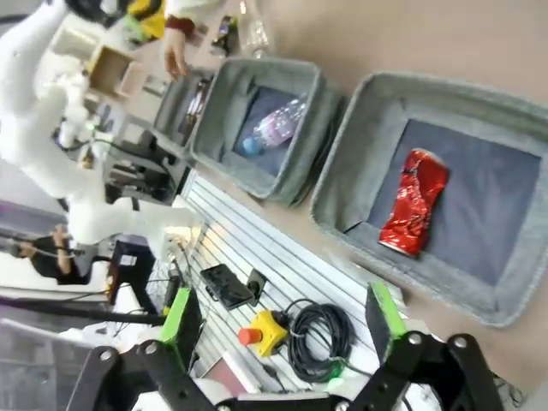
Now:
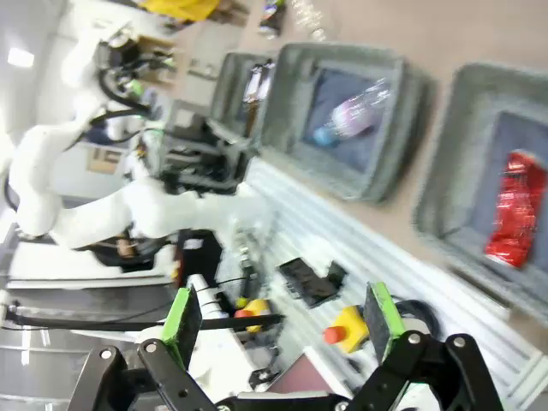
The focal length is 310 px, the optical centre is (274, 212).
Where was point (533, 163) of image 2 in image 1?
[431, 158]
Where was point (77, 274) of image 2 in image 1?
[14, 279]
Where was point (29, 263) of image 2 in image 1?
out of view
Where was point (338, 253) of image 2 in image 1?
[259, 261]
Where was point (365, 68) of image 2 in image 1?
[292, 85]
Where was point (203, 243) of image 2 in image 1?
[137, 260]
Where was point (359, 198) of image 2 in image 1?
[269, 196]
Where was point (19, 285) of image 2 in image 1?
out of view
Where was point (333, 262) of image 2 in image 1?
[254, 270]
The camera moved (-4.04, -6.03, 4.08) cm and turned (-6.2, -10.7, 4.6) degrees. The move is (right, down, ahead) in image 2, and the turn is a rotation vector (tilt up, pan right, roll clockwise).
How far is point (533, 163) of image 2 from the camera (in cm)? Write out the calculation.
Same point in image 1: (431, 158)
Lens distortion: too large to triangulate
Depth ≈ 23.9 cm
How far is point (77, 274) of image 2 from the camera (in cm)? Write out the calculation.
Same point in image 1: (14, 279)
Lens distortion: too large to triangulate
Depth ≈ 294.8 cm
